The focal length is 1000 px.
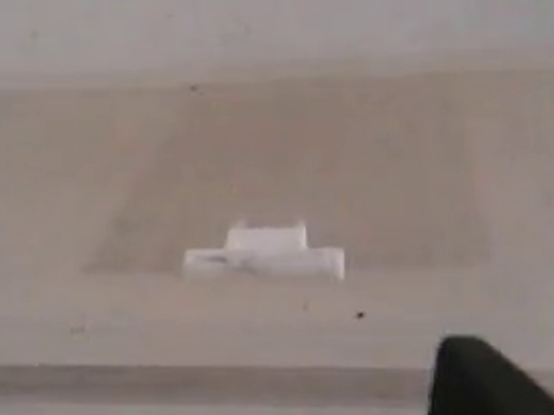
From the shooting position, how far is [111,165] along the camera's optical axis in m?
0.199

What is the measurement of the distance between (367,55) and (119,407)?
0.094 m

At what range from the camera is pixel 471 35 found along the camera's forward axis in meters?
0.168

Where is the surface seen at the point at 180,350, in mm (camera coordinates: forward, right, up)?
(214, -21, -30)

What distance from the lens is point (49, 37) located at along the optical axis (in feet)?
0.576

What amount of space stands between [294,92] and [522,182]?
47 millimetres

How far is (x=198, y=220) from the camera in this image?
8.02 inches

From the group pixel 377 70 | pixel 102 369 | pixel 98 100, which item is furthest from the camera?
pixel 102 369

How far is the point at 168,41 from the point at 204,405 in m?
0.080

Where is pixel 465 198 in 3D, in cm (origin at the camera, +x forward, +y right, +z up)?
(19.8, 3.6, 0.2)

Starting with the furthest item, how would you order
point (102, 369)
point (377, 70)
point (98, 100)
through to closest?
point (102, 369) → point (98, 100) → point (377, 70)

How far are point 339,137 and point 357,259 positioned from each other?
28 mm

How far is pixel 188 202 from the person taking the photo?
7.96 inches

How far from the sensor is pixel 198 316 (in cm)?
21.3

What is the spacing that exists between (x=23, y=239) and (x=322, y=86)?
0.070 m

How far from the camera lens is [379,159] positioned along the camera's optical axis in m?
0.195

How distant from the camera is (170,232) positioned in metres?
0.205

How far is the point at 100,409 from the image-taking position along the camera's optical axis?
0.215 m

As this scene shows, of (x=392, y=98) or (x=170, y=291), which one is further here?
(x=170, y=291)

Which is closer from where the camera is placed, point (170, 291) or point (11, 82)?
point (11, 82)

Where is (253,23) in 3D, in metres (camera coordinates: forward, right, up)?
(0.171, -0.004, 0.032)

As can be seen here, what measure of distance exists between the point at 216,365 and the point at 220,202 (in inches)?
1.42

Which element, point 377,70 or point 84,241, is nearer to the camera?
point 377,70
